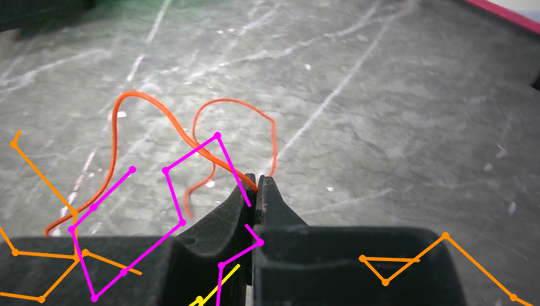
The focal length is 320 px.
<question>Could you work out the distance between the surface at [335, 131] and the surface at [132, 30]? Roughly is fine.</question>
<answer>Just about 0.23 metres.</answer>
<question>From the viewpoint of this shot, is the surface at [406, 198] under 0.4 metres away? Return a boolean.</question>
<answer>True</answer>
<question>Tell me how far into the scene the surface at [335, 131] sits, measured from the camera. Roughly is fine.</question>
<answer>Its depth is about 0.26 metres.</answer>
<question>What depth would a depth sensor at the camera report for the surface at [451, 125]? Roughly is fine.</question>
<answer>Somewhere near 0.25 metres.</answer>
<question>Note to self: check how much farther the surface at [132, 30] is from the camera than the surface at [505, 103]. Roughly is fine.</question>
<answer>0.07 metres.</answer>
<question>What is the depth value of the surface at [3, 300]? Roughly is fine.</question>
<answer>Somewhere near 0.03 metres.</answer>
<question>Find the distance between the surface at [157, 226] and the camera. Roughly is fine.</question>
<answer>The camera is 0.26 metres from the surface at [157, 226].</answer>
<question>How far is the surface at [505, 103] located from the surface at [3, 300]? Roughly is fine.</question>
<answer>Approximately 0.30 metres.</answer>
